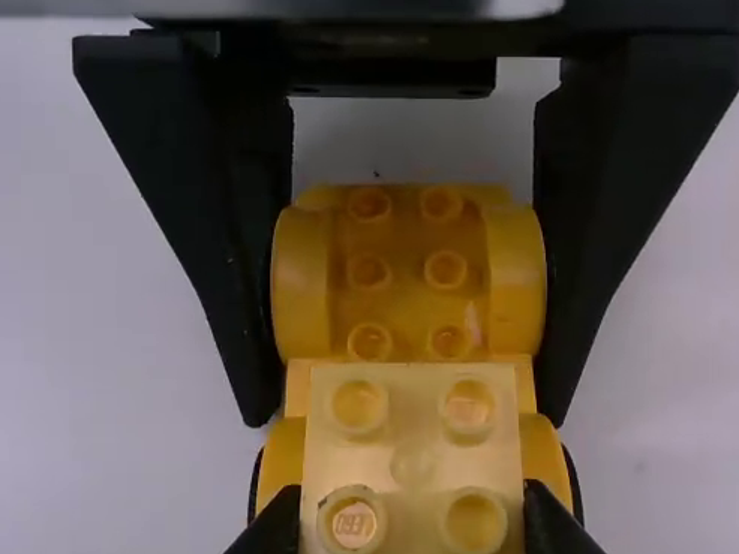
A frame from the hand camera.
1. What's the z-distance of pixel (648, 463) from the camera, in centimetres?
12.8 cm
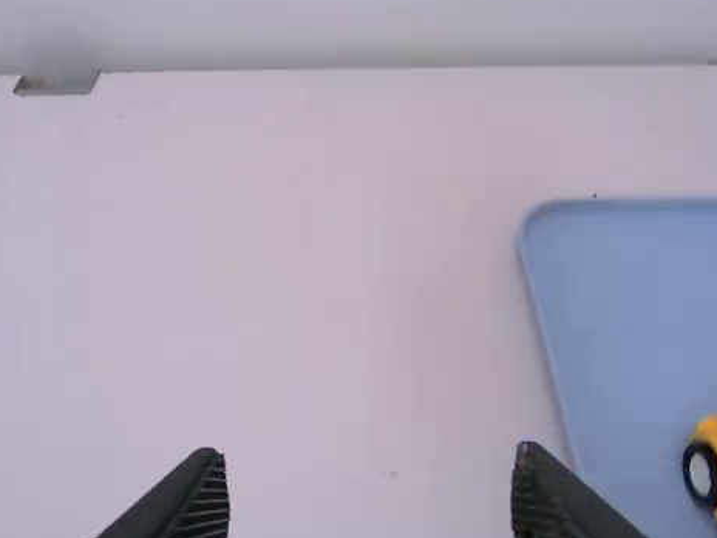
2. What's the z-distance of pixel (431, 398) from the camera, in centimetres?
31.0 cm
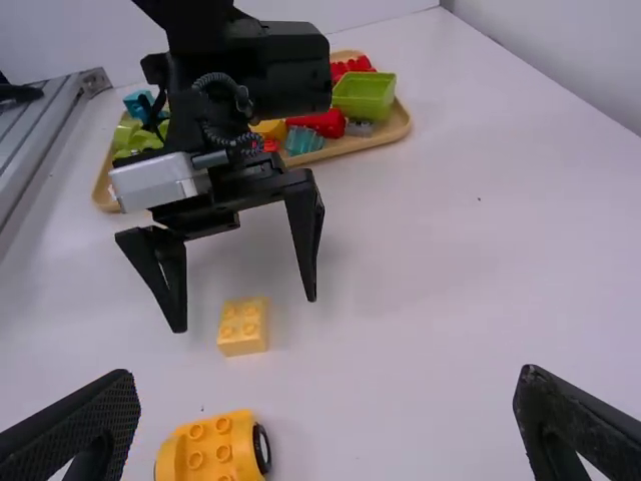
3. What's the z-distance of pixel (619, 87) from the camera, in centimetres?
42.1 cm
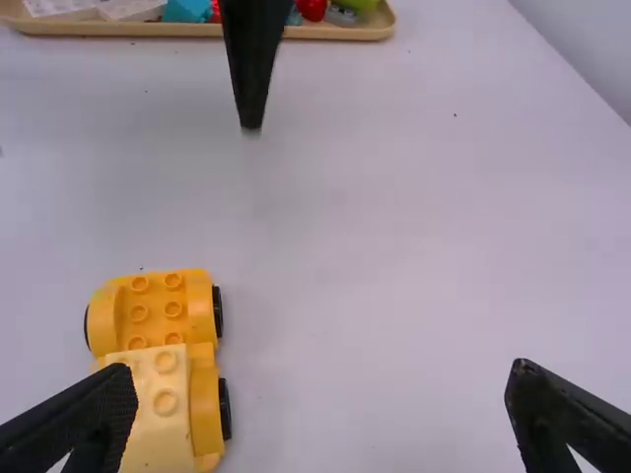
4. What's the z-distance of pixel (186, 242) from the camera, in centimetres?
23.5 cm
